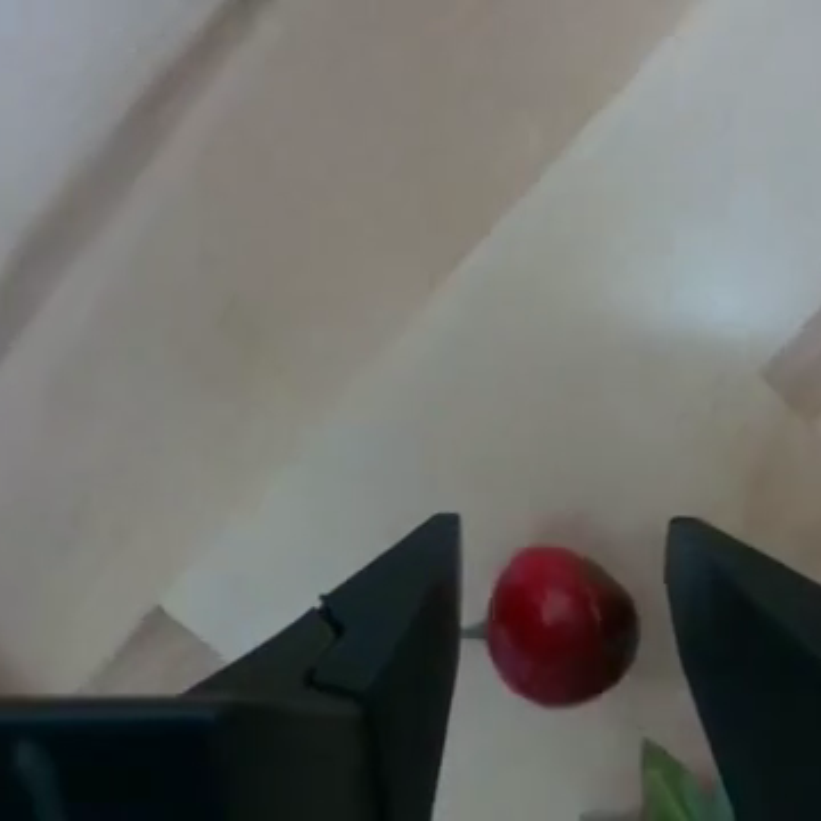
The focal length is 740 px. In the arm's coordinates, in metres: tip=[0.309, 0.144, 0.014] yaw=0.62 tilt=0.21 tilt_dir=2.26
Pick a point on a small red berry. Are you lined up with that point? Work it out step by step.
Small red berry: pixel (559, 626)
Spot straight below the gripper: (566, 541)
Error right in the image ≈ -0.002 m
Error up in the image ≈ -0.010 m
Image right, in the arm's axes = (cos(yaw), sin(yaw)) = (cos(0.62), sin(0.62)) = (0.814, 0.581)
Image up, in the arm's axes = (-sin(yaw), cos(yaw)) = (-0.581, 0.814)
Move = error right × image right + error up × image up = -0.002 × (0.814, 0.581) + (-0.010) × (-0.581, 0.814) = (0.004, -0.009) m
New position = tip + move = (0.309, 0.144) + (0.004, -0.009) = (0.313, 0.135) m
Distance to move = √(0.004² + (-0.009)²) = 0.010 m
Lined up (within 0.02 m)? 0.010 < 0.02, so yes
